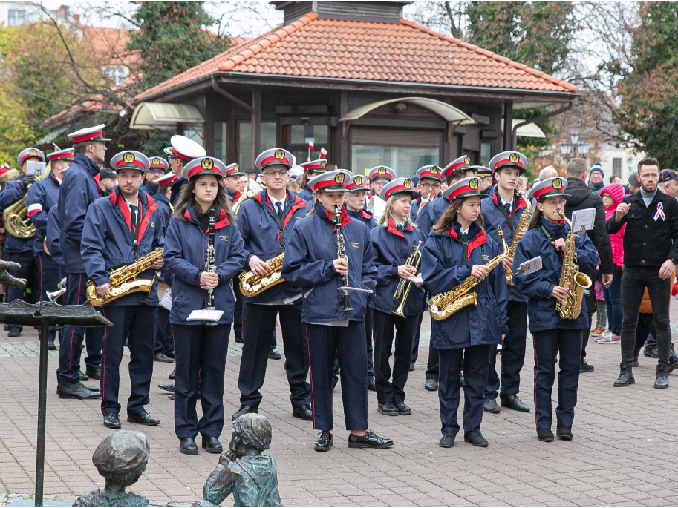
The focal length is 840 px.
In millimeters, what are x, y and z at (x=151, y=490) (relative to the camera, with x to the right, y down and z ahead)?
(-1238, 1567, 5559)

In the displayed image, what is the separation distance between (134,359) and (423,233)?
3447mm

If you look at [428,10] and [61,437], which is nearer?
[61,437]

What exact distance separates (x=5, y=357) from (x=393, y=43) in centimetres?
1274

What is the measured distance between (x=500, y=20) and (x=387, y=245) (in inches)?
967

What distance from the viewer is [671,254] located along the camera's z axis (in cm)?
912

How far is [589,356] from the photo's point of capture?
36.4 ft

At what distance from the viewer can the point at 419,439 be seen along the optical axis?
713cm

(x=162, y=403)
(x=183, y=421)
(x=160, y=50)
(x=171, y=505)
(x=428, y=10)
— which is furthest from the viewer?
(x=428, y=10)

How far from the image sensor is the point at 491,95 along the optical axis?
1963 centimetres

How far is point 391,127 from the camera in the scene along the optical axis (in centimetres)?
1917

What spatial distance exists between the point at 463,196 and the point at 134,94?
23.1 metres

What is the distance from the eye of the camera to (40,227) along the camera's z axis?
10544mm

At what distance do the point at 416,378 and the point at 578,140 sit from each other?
106 feet

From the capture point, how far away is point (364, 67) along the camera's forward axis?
1858cm

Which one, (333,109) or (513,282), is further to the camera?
(333,109)

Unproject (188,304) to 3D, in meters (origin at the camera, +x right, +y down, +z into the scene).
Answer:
(-1.18, 0.40, 6.60)

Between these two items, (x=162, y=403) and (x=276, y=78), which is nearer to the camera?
(x=162, y=403)

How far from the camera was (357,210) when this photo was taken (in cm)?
882

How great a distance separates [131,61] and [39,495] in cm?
2734

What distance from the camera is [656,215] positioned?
369 inches

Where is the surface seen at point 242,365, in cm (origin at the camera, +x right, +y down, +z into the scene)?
(-88, 102, 763)

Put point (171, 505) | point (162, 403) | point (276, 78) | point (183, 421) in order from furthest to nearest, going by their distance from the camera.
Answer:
point (276, 78) → point (162, 403) → point (183, 421) → point (171, 505)
